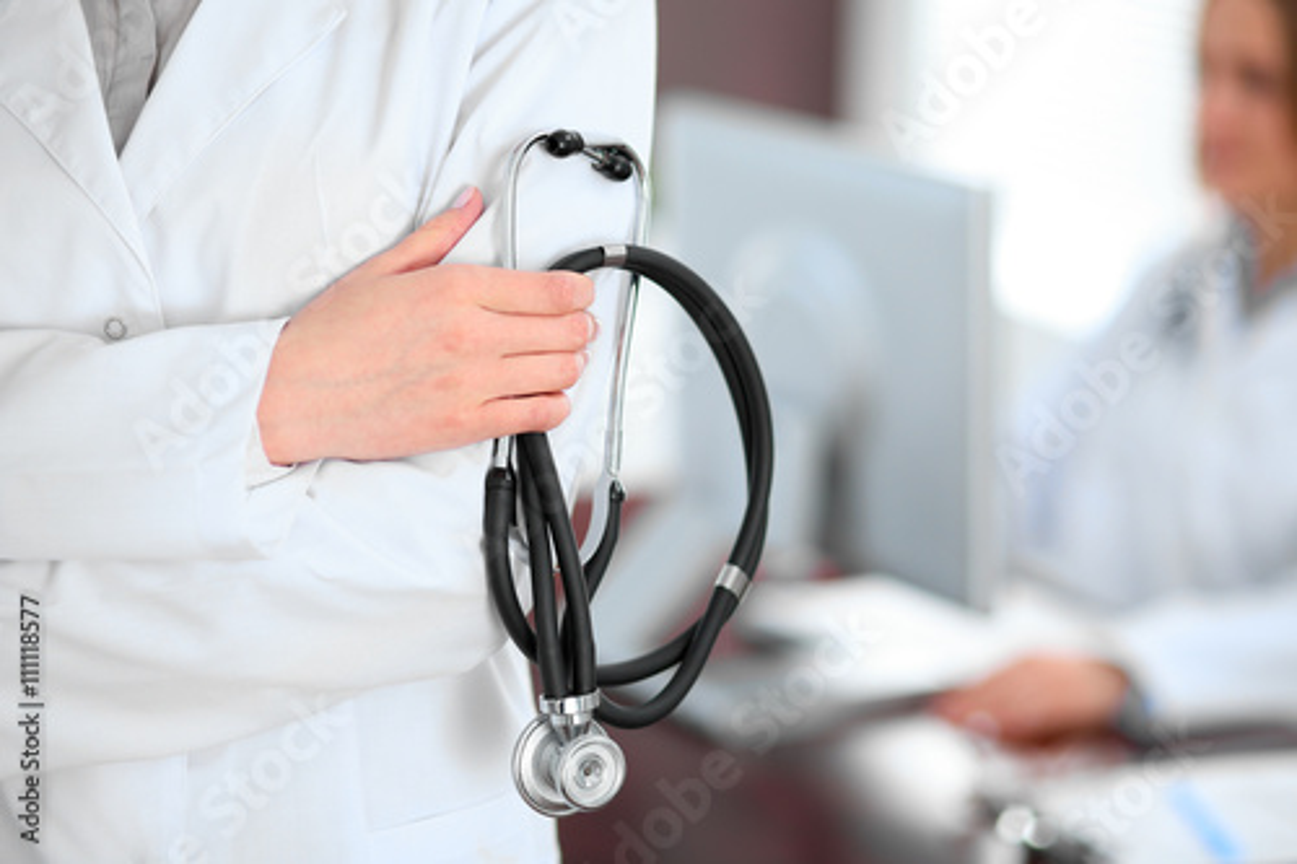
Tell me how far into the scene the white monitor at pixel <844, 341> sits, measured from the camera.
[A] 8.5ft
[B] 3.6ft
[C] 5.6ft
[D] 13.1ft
[C] 5.6ft
